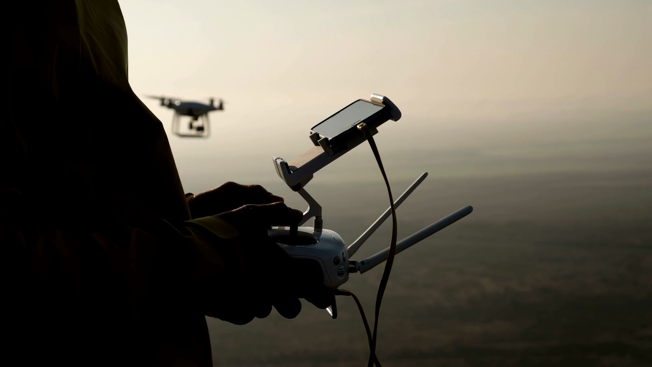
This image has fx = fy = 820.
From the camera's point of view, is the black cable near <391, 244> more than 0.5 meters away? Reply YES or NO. YES
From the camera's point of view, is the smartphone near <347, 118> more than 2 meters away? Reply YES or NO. NO
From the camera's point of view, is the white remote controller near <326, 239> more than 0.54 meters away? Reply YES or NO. YES
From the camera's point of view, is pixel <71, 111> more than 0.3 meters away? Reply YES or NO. YES
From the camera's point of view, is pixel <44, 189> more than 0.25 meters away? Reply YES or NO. YES
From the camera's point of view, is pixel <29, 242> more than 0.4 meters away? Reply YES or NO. YES
